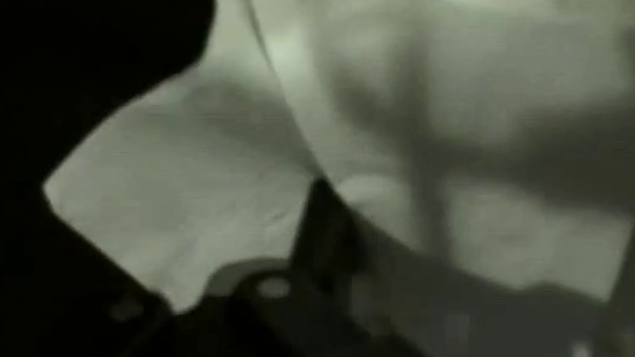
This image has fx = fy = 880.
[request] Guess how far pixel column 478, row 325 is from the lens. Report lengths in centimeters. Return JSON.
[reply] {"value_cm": 17.7}
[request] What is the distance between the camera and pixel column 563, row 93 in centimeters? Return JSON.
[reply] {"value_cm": 14.6}
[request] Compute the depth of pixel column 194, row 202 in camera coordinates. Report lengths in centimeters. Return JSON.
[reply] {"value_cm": 16.3}
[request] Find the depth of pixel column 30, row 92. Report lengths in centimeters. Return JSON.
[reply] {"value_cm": 15.4}
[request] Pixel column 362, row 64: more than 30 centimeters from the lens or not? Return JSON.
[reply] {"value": false}
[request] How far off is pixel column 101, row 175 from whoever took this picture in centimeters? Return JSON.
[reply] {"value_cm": 16.1}
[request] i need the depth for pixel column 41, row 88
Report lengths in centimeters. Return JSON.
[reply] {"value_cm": 15.4}
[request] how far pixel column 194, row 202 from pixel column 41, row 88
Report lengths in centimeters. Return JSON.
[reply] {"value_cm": 3.3}
